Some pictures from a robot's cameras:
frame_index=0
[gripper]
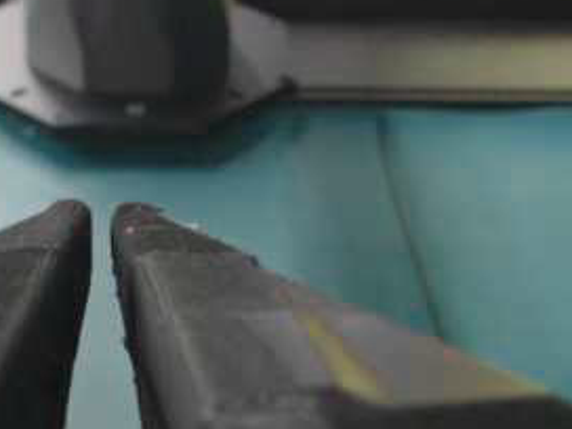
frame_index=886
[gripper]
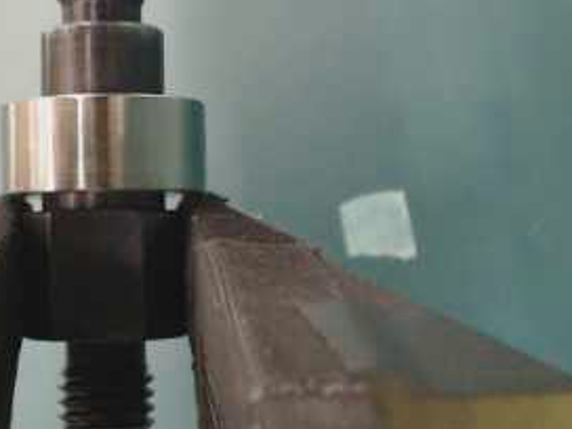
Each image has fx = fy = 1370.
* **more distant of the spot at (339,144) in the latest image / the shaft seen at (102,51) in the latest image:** the spot at (339,144) in the latest image
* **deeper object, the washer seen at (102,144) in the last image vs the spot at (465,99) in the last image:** the spot at (465,99) in the last image
